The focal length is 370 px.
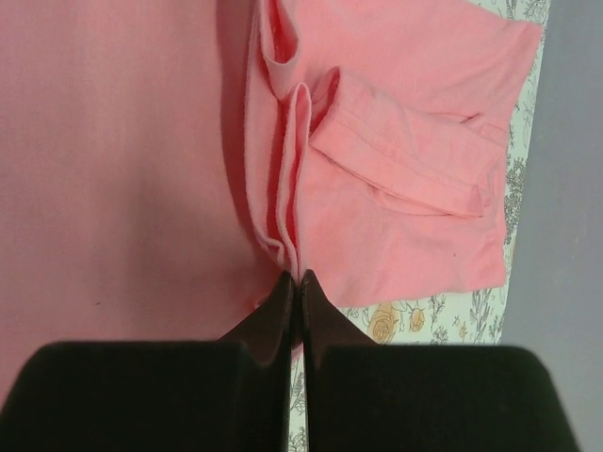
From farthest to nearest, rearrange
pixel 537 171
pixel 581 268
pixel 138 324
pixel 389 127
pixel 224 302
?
pixel 537 171 → pixel 581 268 → pixel 389 127 → pixel 224 302 → pixel 138 324

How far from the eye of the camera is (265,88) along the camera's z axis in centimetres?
15.3

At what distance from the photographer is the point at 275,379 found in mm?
46

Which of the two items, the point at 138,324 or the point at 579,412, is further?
the point at 579,412

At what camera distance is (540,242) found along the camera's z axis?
36.0 centimetres

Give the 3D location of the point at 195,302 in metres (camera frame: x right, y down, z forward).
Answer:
(-0.045, 0.031, 0.157)

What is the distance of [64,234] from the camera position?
0.405 feet

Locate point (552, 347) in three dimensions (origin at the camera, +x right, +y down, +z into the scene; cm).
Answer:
(24.1, 11.3, 35.1)

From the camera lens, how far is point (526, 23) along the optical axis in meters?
0.283

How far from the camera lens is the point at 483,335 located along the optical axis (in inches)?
13.50

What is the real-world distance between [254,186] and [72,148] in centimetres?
6.7

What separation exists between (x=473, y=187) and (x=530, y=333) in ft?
0.640

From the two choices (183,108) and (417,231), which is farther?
(417,231)

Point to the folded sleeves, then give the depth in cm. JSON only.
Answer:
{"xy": [396, 160], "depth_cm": 21.0}

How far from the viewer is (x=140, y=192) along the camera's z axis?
0.137 meters

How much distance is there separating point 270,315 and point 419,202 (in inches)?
6.82

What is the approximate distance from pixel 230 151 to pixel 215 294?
62 mm

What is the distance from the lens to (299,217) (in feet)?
0.535
